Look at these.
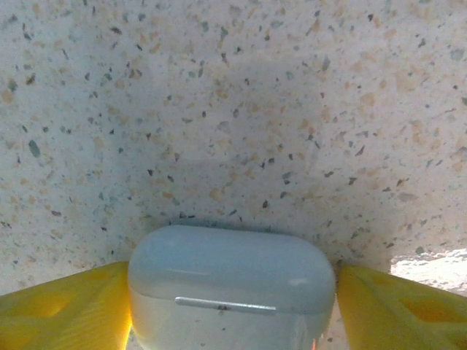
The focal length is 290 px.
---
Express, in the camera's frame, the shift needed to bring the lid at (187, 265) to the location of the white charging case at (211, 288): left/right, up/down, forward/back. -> right 0.7 centimeters; down 0.5 centimeters; back 0.2 centimeters
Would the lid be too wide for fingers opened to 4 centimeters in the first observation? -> nope
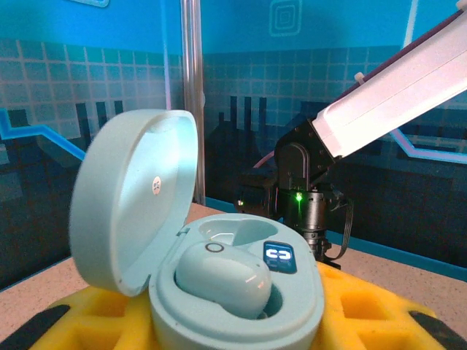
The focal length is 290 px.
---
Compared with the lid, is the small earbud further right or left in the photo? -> right
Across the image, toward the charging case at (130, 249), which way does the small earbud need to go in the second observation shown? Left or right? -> left
